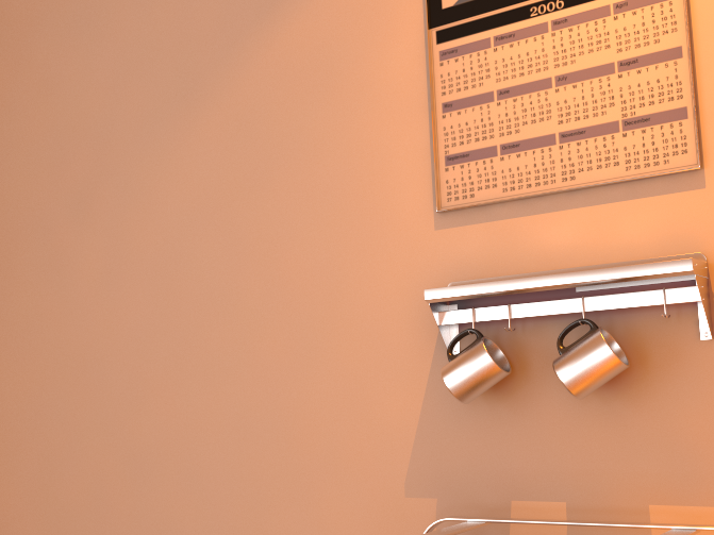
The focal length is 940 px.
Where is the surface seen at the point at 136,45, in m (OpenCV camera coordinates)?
(-0.45, -0.45, 1.96)

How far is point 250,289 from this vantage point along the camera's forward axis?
1.72 meters

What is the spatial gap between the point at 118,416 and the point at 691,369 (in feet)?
3.74

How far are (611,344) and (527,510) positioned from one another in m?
0.28

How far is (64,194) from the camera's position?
2.06 metres

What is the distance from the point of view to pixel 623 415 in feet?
4.23

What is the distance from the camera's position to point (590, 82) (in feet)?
4.46

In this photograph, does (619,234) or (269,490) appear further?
(269,490)

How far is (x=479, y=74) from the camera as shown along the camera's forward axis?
1471 mm

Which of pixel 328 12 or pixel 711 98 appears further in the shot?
pixel 328 12

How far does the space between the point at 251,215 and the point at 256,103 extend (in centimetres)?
21

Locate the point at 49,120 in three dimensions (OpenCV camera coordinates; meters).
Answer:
(-0.67, -0.32, 2.11)

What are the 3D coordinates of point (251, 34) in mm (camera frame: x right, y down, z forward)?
(-194, -432, 1770)

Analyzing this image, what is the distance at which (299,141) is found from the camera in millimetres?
1679

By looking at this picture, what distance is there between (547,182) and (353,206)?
357mm

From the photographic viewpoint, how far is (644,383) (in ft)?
4.19

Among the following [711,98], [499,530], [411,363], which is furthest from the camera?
[411,363]

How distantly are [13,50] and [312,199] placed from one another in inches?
38.3

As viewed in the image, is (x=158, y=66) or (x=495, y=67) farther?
(x=158, y=66)

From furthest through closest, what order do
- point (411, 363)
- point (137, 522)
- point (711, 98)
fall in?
point (137, 522) → point (411, 363) → point (711, 98)

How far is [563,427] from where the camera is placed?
134 cm

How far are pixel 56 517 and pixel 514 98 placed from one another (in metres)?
1.28

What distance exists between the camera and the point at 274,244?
1.70m
